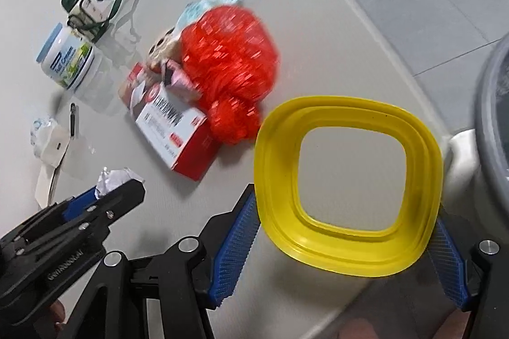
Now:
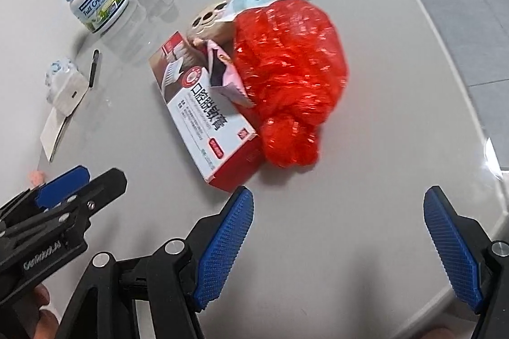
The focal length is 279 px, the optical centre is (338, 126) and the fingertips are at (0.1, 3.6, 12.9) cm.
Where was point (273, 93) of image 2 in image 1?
[213, 80]
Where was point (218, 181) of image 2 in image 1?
[181, 168]
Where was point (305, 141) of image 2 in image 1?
[248, 115]
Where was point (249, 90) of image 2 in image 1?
[197, 87]
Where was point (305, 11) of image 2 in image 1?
[230, 13]
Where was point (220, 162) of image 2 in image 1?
[180, 149]
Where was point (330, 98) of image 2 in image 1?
[263, 75]
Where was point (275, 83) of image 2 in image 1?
[213, 72]
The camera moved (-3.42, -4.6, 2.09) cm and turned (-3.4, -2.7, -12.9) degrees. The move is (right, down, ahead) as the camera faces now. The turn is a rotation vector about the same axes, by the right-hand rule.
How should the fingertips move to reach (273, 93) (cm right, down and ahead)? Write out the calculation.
Same point in image 1: (213, 80)
Lens distortion: too large to triangulate
Depth ≈ 18.3 cm
Right of the camera = (x - centre x) · depth / focal length = (273 - 338) · 18.3 / 279 = -4.3 cm
Down from the camera = (y - centre y) · depth / focal length = (93 - 126) · 18.3 / 279 = -2.2 cm
From the fingertips = (right, down, depth) - fingertips = (-4.3, -2.2, 18.3) - (0.1, 3.6, 12.9) = (-4.4, -5.8, 5.4) cm
Would closing now pinch that exact spot? no
